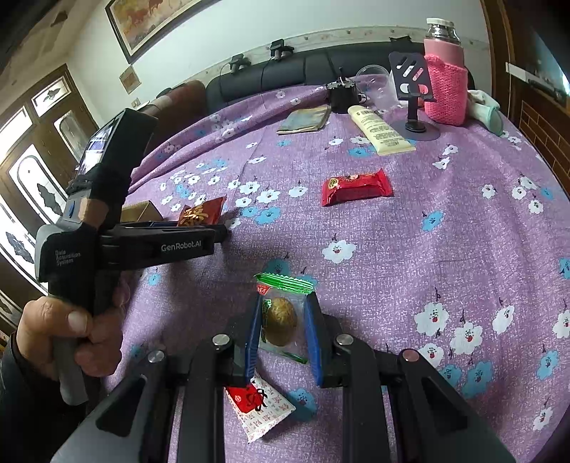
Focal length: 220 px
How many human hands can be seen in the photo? One human hand can be seen.
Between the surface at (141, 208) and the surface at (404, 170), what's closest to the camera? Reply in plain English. Of the two, the surface at (141, 208) and the surface at (404, 170), the one nearest the camera is the surface at (404, 170).
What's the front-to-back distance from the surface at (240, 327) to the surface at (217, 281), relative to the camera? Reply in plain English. Taking the surface at (240, 327) as the reference, the surface at (217, 281) is farther away by 10.2 centimetres.
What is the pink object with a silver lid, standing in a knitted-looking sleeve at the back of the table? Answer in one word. Bottle
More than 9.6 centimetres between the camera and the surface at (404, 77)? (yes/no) Yes
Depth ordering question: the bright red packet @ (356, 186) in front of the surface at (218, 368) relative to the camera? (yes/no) No
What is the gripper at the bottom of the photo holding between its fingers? It is holding a wrapped sweet in a clear wrapper with green ends.
